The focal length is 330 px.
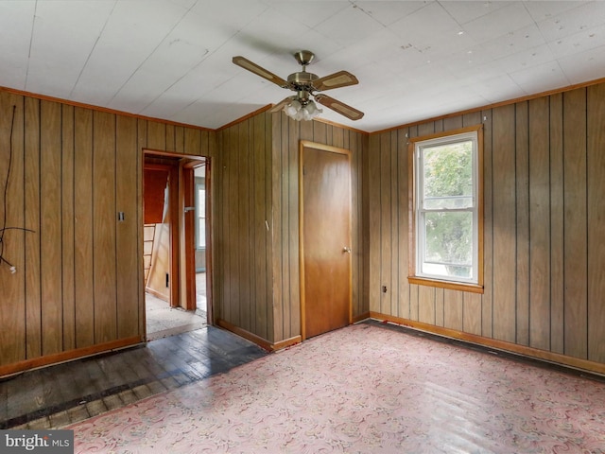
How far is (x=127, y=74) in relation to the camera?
8.41 feet

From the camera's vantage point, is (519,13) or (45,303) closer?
(519,13)

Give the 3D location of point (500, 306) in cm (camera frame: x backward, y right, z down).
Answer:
(-336, 202, 82)

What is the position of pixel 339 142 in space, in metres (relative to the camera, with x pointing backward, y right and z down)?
(-4.05, 0.46, -1.04)

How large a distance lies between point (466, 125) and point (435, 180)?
0.67 m

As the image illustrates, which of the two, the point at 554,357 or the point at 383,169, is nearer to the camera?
the point at 554,357

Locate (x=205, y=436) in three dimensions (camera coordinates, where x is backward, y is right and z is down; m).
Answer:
(-2.04, -0.60, 1.30)

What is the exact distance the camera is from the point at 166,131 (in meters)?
3.80

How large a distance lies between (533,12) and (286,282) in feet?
9.24

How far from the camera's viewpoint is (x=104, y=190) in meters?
3.39

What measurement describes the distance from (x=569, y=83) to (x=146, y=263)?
6.27 m

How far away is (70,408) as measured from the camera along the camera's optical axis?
2.34 meters

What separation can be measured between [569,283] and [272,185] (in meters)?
2.88

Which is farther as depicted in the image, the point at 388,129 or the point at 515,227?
the point at 388,129

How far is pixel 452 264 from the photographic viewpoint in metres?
3.77

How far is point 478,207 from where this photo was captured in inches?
137

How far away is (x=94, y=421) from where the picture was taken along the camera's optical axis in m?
2.19

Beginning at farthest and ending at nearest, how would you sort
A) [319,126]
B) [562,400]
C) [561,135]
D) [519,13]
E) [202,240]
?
[202,240] > [319,126] > [561,135] > [562,400] > [519,13]

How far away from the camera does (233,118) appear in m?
3.71

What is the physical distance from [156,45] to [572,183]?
3.54m

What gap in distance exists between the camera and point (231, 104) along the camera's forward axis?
325 cm

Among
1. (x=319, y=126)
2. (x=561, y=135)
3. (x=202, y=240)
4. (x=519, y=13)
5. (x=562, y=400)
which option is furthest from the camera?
(x=202, y=240)

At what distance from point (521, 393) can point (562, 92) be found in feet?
8.53
